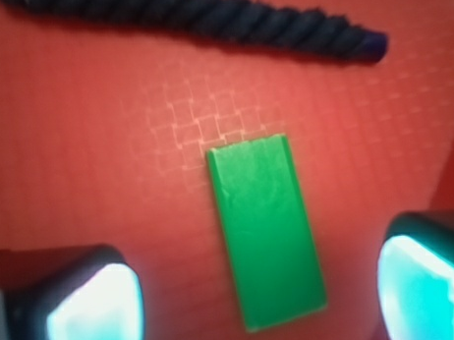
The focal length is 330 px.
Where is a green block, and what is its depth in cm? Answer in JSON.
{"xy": [264, 232], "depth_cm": 10.7}
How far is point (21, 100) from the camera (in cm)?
11.2
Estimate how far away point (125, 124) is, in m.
0.118
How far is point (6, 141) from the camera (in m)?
0.109
